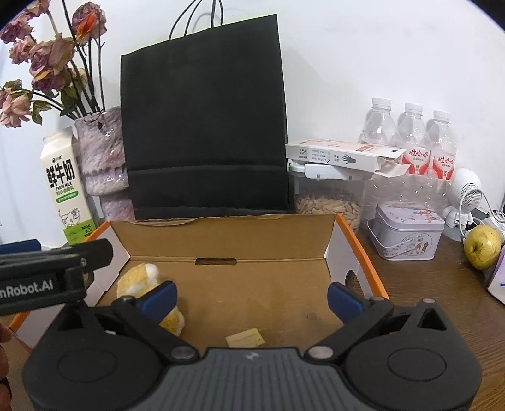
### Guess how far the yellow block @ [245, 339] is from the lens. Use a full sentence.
The camera's distance to the yellow block @ [245, 339] comes out to 198 mm.

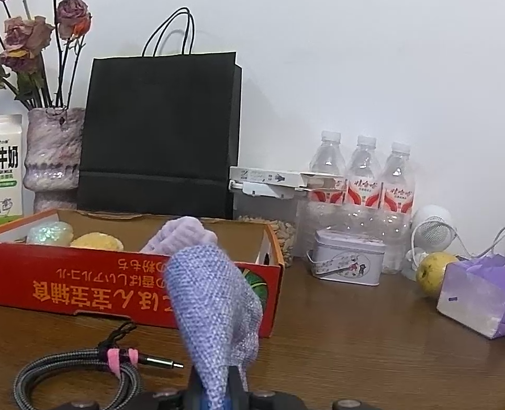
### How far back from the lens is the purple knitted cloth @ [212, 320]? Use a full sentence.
The distance from the camera to the purple knitted cloth @ [212, 320] is 122 mm.

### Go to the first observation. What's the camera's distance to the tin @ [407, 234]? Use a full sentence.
The tin @ [407, 234] appears at a camera distance of 276 mm.

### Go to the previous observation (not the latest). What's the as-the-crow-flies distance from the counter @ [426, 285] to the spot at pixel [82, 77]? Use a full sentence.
Going straight from the counter @ [426, 285] to the spot at pixel [82, 77] covers 643 mm.

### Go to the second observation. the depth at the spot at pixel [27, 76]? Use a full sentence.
The distance between the lens and the spot at pixel [27, 76] is 600 mm.

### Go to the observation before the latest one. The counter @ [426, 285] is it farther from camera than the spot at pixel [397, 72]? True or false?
False

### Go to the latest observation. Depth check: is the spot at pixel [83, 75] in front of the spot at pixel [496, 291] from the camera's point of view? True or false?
False

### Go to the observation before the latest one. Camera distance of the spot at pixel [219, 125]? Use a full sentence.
From where the picture was taken, the spot at pixel [219, 125] is about 283 mm away.

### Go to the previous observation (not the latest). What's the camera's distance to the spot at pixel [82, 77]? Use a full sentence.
Measured from the camera, the spot at pixel [82, 77] is 270 mm away.

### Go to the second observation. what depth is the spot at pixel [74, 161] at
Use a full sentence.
The z-distance from the camera to the spot at pixel [74, 161] is 621 mm.

